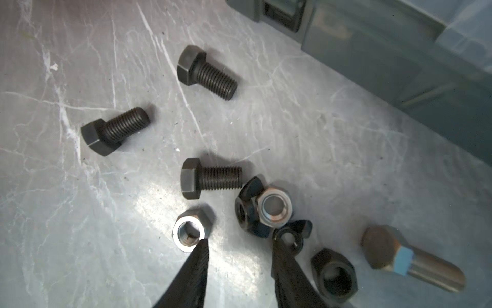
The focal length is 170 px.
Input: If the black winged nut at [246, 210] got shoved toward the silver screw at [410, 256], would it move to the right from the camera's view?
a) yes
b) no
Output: a)
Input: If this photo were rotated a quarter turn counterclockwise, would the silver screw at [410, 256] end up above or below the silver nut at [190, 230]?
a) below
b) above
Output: b)
